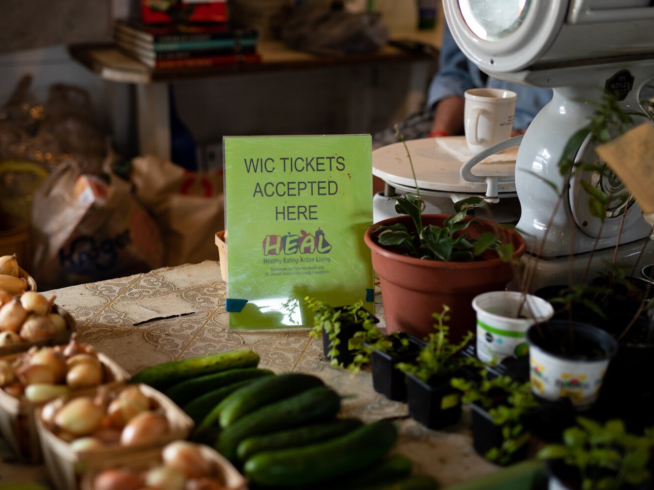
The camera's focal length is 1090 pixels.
more distant: the plastic bag at (38, 142) or the pile of onion at (109, 419): plastic bag
the scale weighing platform observed depth (feet): 5.5
the terracotta flower pot at (437, 280) / the pile of onion at (109, 419) distance (feet): 1.5
est. distance the scale weighing platform at (449, 176) to the wooden produce basket at (24, 409) (feet): 2.4
